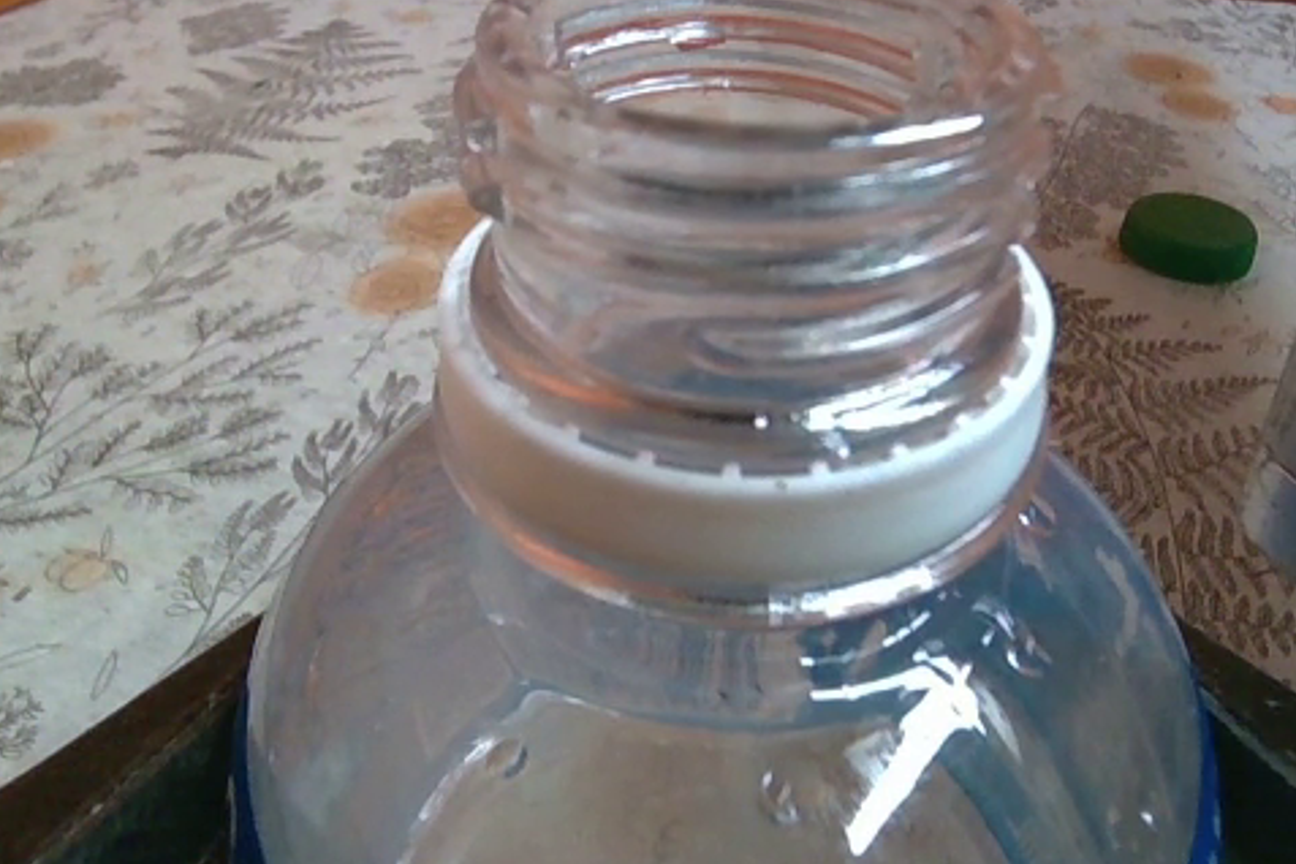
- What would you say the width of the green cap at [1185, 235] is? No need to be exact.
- Roughly 4 centimeters
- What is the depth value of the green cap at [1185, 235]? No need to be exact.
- Roughly 33 centimeters
